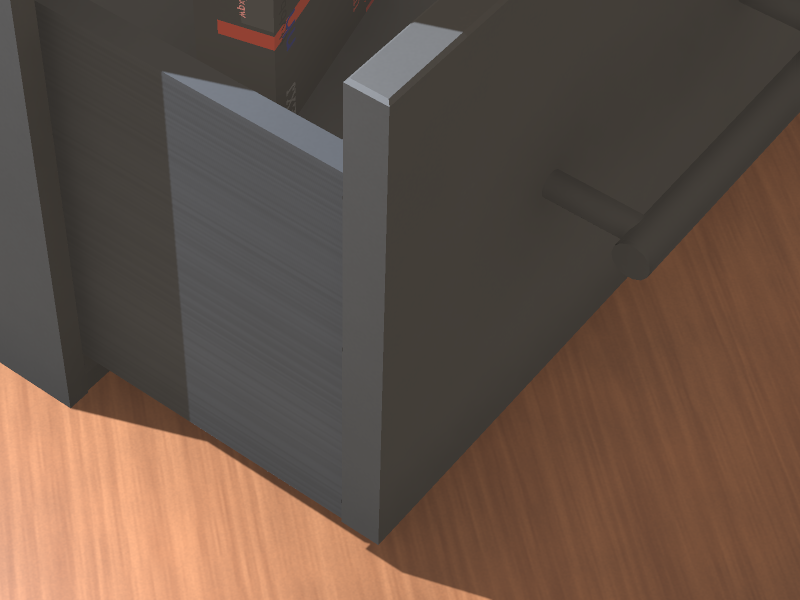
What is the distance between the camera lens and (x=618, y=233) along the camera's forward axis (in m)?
0.526

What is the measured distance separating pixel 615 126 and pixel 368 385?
9.9cm

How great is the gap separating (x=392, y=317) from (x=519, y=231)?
5.5 centimetres

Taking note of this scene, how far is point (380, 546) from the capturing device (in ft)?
1.868

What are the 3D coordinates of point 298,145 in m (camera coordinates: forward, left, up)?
(0.475, 0.022, 0.034)

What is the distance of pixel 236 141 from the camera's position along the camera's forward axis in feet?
1.602

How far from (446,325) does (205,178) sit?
0.069 m

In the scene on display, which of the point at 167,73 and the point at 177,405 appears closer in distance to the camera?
the point at 167,73

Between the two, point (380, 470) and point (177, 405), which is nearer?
point (380, 470)

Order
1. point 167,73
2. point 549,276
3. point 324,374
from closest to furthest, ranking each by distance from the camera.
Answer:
point 167,73 → point 324,374 → point 549,276

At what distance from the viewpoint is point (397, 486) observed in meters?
0.550

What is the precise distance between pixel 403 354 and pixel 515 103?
0.214ft

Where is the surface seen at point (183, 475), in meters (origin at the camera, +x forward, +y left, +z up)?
(0.583, 0.058, -0.047)

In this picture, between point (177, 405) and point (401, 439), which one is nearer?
point (401, 439)

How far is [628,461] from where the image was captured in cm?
59.0

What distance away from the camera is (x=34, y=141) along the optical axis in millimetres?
521

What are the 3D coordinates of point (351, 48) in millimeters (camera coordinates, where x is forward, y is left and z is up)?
(682, 15, 79)

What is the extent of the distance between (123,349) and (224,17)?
0.104m

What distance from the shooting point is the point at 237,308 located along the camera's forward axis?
1.751ft

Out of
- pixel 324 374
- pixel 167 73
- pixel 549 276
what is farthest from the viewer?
pixel 549 276

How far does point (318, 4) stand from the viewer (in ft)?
2.121

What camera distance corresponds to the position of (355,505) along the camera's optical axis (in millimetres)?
553

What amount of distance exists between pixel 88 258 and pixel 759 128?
17.6cm
